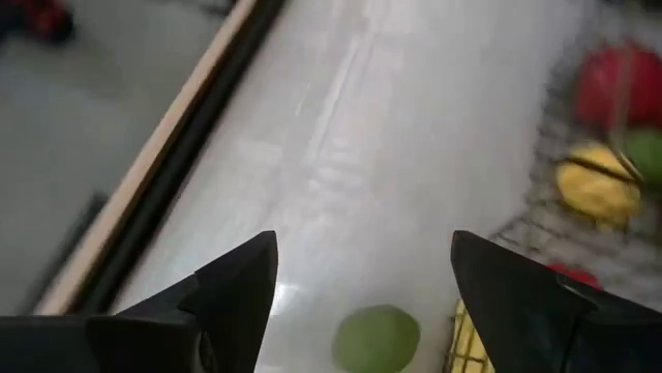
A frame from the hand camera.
Relative to where the hand is now, is the red tomato seen at (598, 83) left or right?
Right

Does the green lime seen at (378, 336) appear on the right-hand side relative to the gripper? Answer yes or no.
Yes

In the wrist camera's image, what's the vertical gap between the green lime seen at (378, 336) and the gripper's pointing direction?
Down 10.2 cm

How far forward until the jaws are level with the green lime seen at (378, 336)?
~6.9 cm

